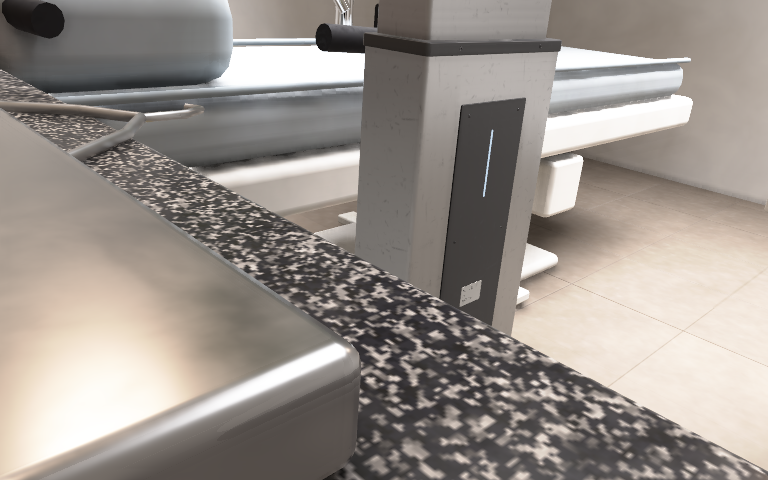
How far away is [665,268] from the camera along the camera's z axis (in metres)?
2.702

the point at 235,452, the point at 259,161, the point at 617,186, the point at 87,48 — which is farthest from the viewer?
the point at 617,186

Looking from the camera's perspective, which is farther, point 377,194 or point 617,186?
point 617,186

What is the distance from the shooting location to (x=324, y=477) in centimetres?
20.1

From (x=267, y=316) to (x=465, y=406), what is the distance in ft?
0.306

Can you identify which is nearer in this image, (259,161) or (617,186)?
(259,161)

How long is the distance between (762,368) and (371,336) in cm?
213.6

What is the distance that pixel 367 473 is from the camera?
21.2 cm

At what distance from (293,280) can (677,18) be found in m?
4.166

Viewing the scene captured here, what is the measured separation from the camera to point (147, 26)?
3.797 feet

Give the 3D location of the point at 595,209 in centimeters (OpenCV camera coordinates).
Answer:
(115.2, -16.6, 338.6)

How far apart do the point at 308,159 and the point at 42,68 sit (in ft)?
1.822

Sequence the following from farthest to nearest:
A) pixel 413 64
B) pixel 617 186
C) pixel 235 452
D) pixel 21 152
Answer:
pixel 617 186 > pixel 413 64 > pixel 21 152 > pixel 235 452

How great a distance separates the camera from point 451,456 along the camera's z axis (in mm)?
222

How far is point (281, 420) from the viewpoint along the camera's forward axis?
17.6cm

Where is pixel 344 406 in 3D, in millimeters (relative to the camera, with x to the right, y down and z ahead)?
(-12, 52, 194)

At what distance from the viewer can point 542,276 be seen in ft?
8.325

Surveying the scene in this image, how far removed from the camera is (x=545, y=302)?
7.631ft

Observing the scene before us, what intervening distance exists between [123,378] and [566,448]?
156mm

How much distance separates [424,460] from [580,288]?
7.769 feet

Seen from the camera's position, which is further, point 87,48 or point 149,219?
point 87,48

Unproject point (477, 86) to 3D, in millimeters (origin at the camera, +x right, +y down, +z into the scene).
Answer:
(118, -193, 782)

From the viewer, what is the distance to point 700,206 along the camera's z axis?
3.569m
